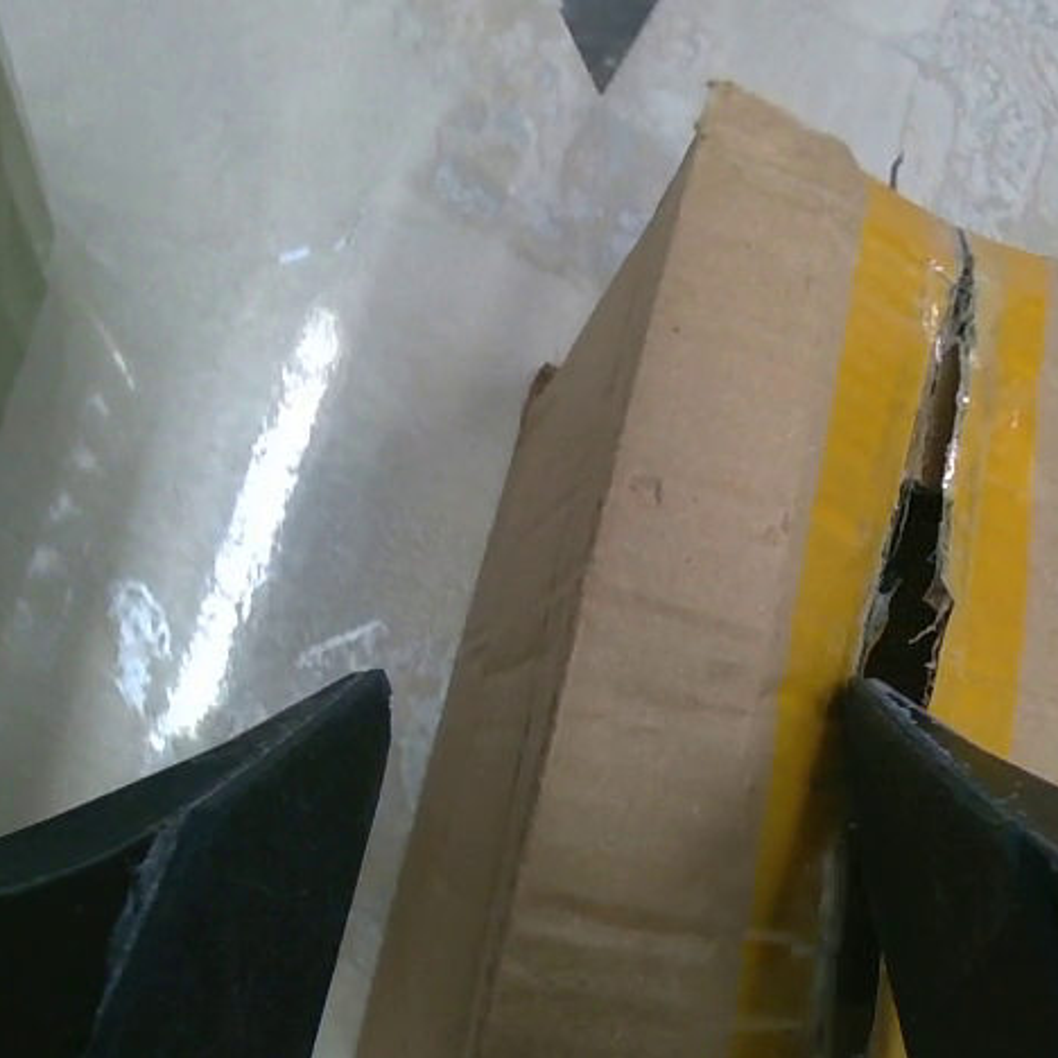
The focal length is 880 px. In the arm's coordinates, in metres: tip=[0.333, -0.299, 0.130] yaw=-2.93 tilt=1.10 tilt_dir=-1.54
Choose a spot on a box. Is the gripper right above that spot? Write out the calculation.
Box: at (810, 362)
Where the gripper would land: (612, 695)
Offset right in the image ~ 0.026 m
Offset up in the image ~ 0.055 m
Image right, in the arm's axes = (cos(yaw), sin(yaw)) = (cos(-2.93), sin(-2.93)) = (-0.978, -0.210)
Image up, in the arm's axes = (-sin(yaw), cos(yaw)) = (0.210, -0.978)
Move = offset right * image right + offset up * image up = 0.026 * (-0.978, -0.210) + 0.055 * (0.210, -0.978) = (-0.014, -0.059) m
Goal = tip + move = (0.333, -0.299) + (-0.014, -0.059) = (0.319, -0.358) m
Distance to move = sqrt((-0.014)**2 + (-0.059)**2) = 0.061 m
Lined up (within 0.02 m)? 0.061 >= 0.02, so no
